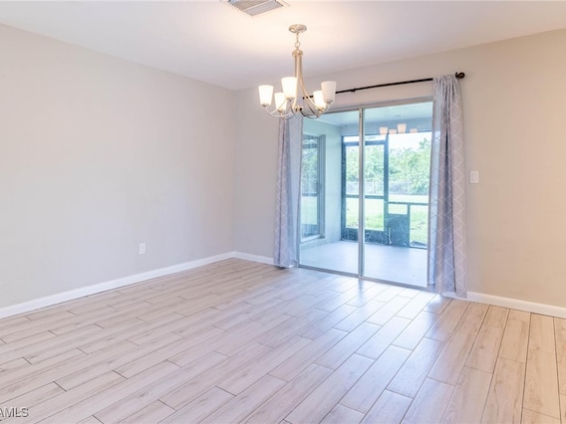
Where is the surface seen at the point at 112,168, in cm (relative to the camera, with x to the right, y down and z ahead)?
(-190, -48, 384)

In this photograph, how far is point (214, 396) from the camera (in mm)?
1991

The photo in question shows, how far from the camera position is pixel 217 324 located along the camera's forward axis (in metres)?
2.98

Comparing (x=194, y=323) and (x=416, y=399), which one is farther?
(x=194, y=323)

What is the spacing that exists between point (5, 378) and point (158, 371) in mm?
923

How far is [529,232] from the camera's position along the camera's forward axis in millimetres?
3365

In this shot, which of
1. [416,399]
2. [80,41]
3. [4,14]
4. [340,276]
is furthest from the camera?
[340,276]

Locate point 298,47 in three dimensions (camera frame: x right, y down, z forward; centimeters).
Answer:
(14, -154, 326)

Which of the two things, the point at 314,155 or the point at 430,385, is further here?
the point at 314,155

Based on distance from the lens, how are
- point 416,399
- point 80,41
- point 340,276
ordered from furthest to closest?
point 340,276 → point 80,41 → point 416,399

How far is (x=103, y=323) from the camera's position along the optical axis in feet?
9.76

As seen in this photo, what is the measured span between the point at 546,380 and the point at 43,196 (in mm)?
4251

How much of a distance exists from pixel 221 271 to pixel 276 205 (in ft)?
3.90

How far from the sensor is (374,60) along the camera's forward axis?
398 centimetres

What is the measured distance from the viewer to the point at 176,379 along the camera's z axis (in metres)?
2.15

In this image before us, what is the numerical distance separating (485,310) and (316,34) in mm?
3082

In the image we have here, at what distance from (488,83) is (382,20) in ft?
4.48

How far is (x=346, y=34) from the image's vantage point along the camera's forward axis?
3.24 meters

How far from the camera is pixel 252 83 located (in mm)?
4951

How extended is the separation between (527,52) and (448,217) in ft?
5.57

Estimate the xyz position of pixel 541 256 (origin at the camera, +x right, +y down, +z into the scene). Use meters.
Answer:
(2.43, 0.42, 3.32)

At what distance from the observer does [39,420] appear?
1.76m

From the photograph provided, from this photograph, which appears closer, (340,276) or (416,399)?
(416,399)
